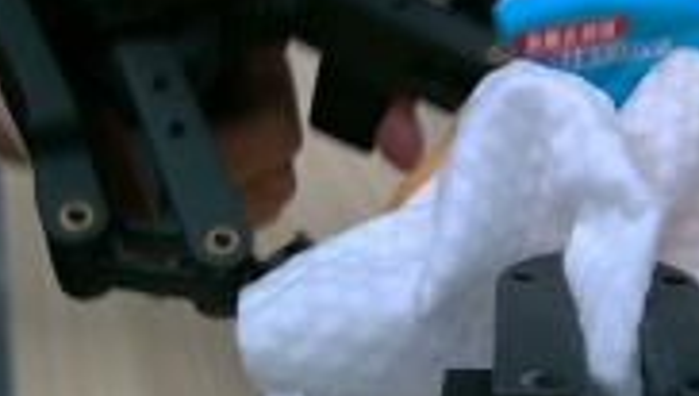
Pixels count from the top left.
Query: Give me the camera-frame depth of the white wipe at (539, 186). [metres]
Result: 0.096 m
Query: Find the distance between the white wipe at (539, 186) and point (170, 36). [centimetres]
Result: 10.1 cm
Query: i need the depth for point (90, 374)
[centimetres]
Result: 29.5 cm
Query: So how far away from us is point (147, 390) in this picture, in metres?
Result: 0.285 m
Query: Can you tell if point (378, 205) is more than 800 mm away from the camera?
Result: nope
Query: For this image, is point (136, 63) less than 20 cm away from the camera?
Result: yep
